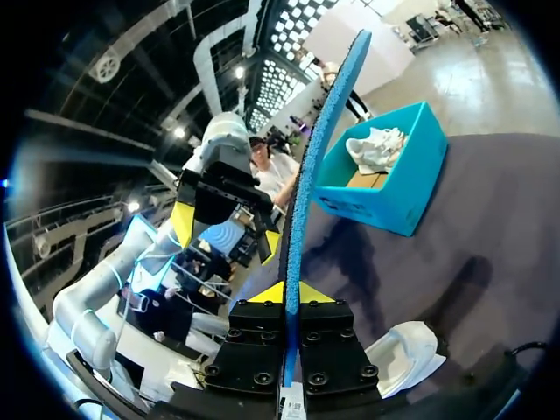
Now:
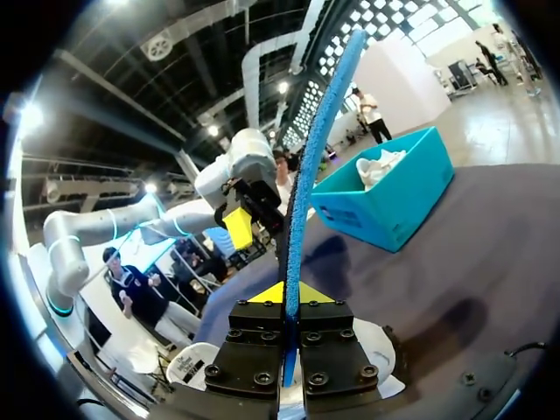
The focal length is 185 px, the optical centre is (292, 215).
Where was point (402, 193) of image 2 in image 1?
[409, 181]
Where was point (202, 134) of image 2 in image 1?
[169, 139]
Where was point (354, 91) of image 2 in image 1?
[314, 61]
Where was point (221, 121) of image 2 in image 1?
[185, 121]
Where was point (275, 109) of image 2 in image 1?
[236, 96]
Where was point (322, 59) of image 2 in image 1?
[274, 37]
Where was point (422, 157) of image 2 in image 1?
[421, 138]
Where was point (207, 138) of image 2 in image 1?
[176, 141]
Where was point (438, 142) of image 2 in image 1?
[431, 117]
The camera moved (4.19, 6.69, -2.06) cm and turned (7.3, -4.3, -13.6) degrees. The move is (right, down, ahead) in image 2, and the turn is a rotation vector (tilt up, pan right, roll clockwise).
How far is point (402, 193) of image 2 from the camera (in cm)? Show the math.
Match in image 1: (409, 181)
Lens distortion: too large to triangulate
Depth ≈ 29.3 cm
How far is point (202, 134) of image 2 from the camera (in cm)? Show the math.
Match in image 1: (169, 139)
Lens distortion: too large to triangulate
Depth ≈ 570.2 cm
